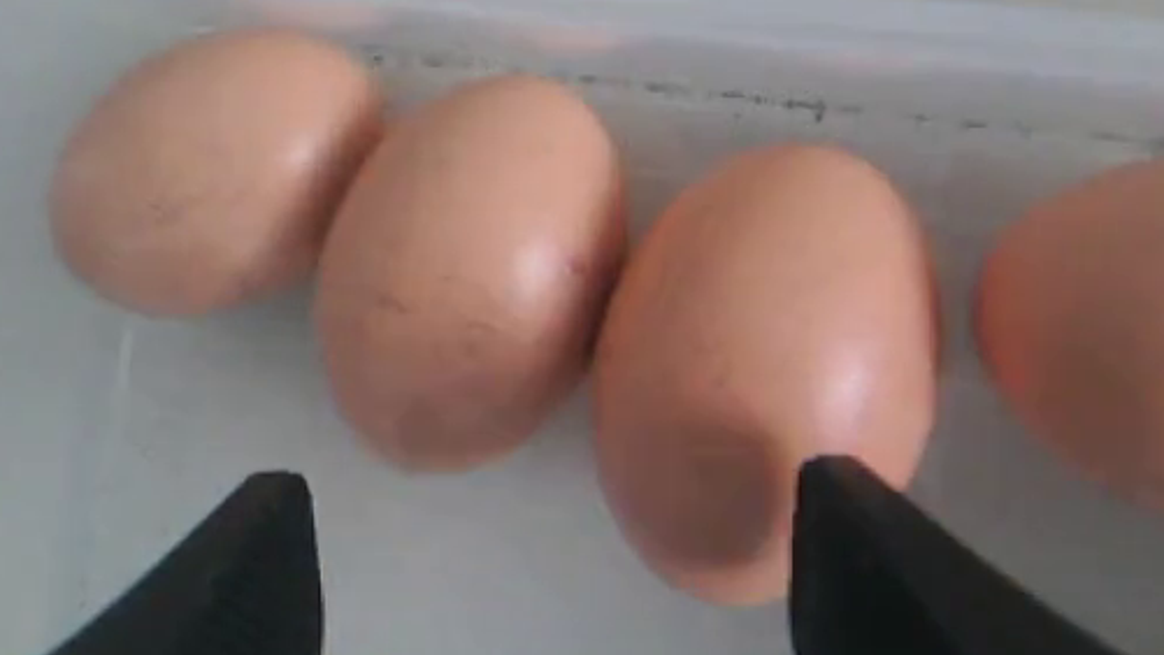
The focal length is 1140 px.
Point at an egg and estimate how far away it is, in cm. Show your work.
Pixel: (770, 328)
Edges: (765, 149), (765, 600)
Apparent size = 600 - 149 = 451 px
Actual size: about 5.6 cm
Distance = focal length * actual size / apparent size = 1140 * 5.6 / 451 = 14.2 cm
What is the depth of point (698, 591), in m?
0.14
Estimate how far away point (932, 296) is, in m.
0.14
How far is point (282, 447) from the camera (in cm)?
21.0
